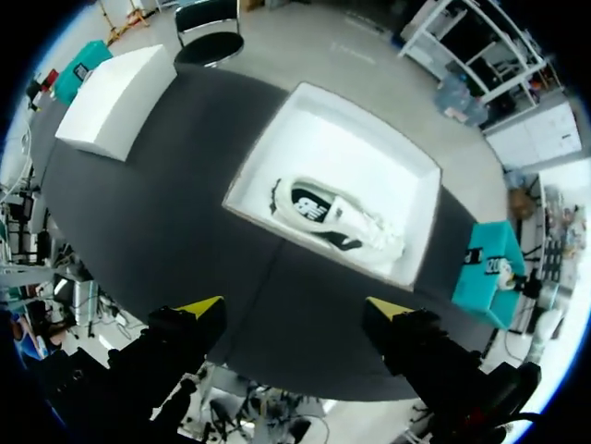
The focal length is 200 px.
For pixel (407, 172) and pixel (162, 232), which is farther from the camera?
Answer:
pixel (407, 172)
For this image, determine the depth of pixel (247, 112). Use inches.
Answer:
15.4
what depth is pixel (455, 286) at
Use inches.
Answer:
17.8
How far does pixel (410, 175) lie from the point of view of this shot? Use inches.
Answer:
17.3
